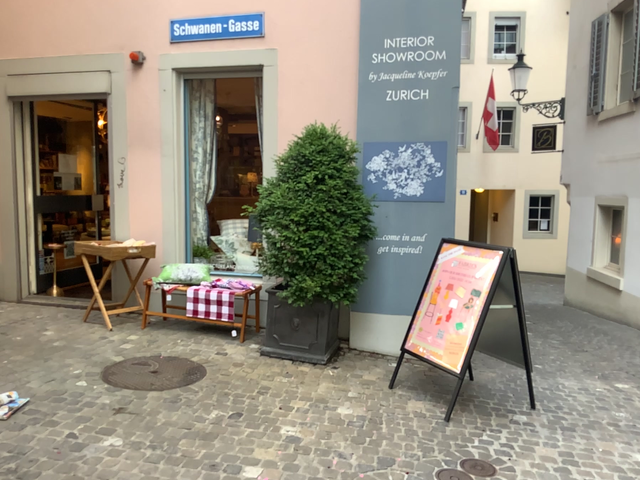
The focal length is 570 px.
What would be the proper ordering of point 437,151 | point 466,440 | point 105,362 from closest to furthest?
1. point 466,440
2. point 105,362
3. point 437,151

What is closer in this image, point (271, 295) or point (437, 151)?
point (271, 295)

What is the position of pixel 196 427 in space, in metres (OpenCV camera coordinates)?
(-0.69, 1.04, 3.14)

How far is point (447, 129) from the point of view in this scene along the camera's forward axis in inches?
181

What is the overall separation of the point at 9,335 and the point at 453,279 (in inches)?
142

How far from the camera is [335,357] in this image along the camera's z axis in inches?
182

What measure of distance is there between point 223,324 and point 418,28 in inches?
117

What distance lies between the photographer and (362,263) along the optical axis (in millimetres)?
4300

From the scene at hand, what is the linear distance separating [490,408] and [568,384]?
106 centimetres

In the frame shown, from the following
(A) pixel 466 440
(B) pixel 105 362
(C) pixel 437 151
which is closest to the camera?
(A) pixel 466 440

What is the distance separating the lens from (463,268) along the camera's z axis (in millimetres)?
3875

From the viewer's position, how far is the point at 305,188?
422 cm

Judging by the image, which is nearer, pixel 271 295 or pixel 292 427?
pixel 292 427

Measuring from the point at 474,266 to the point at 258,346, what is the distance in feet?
6.34

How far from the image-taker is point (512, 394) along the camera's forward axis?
4.07 metres

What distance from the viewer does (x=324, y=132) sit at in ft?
14.1

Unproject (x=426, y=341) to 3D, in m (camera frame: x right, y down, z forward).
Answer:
(0.72, 0.68, 3.82)

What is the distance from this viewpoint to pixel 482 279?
143 inches

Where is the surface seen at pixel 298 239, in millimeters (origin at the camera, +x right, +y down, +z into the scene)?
(-159, -4, 4108)

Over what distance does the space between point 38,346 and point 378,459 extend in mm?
2933

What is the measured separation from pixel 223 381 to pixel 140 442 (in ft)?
3.46

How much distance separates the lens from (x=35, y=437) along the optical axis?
113 inches
